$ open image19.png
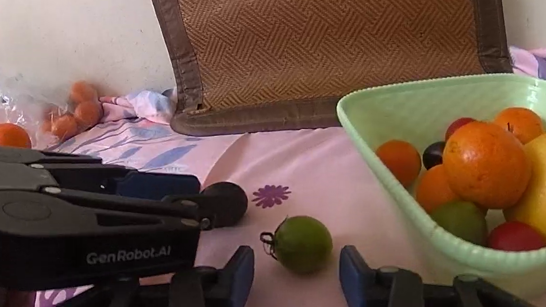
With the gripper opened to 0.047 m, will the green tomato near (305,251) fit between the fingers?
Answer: yes
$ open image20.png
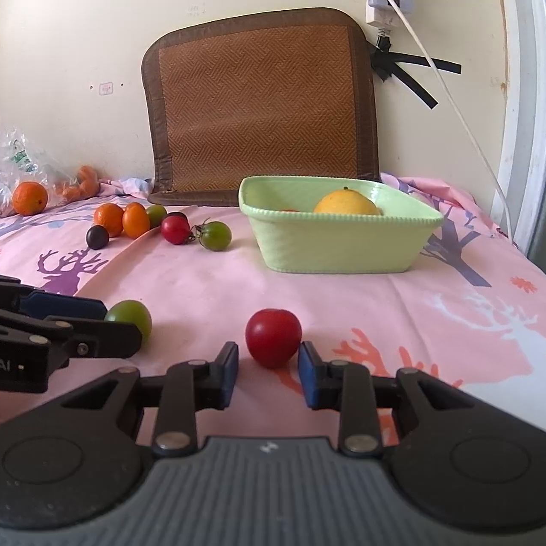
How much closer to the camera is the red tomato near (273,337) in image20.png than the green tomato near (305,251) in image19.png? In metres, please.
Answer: 0.022 m
